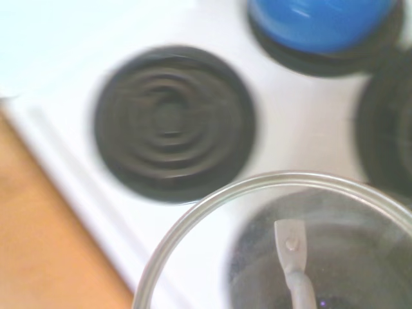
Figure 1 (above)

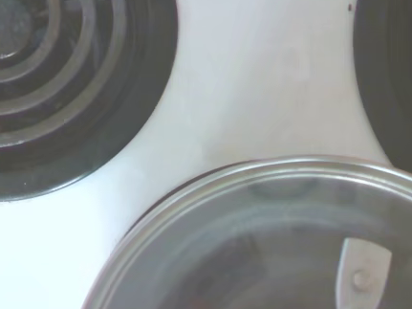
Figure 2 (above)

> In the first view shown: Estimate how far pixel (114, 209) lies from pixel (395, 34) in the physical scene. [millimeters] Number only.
322
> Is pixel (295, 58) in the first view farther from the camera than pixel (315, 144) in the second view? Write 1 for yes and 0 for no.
1
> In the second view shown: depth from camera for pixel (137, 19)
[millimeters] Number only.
281
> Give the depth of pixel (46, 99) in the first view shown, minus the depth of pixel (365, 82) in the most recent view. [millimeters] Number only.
133
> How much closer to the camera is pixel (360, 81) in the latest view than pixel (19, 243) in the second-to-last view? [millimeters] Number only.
95
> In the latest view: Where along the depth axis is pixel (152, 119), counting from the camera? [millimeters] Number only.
273
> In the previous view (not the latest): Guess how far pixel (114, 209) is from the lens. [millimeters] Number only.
357
